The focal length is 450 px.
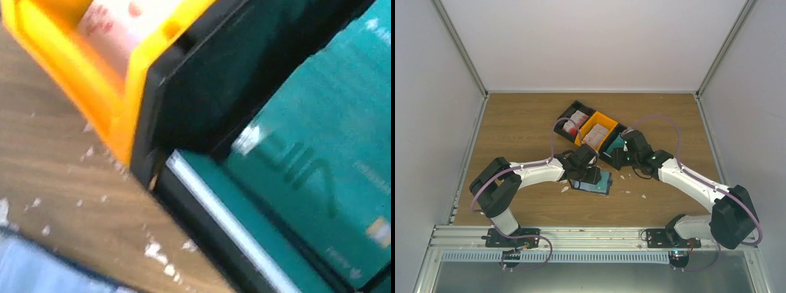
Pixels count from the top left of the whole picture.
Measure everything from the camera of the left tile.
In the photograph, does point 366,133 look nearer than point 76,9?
Yes

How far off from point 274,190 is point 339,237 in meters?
0.036

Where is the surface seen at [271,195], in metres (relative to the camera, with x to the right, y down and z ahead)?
(0.035, 0.023, 0.205)

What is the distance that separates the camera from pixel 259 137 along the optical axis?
0.212 meters

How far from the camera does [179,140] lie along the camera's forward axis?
7.69 inches

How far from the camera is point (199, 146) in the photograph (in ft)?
0.690

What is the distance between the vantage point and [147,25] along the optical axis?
24.3 centimetres

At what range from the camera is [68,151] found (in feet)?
0.861

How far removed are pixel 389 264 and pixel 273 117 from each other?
0.273 ft

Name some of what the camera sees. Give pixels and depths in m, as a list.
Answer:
- black bin (200, 90): 0.178 m

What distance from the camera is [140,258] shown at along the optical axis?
0.231 meters

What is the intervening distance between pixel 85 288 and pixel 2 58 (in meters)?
0.162

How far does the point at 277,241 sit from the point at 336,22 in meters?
0.111

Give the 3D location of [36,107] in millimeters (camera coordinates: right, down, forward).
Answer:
(-96, -24, 278)

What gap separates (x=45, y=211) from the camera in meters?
0.257

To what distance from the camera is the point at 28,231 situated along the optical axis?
0.843 feet

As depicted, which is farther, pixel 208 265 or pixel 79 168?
pixel 79 168

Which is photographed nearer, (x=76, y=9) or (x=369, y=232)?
(x=369, y=232)
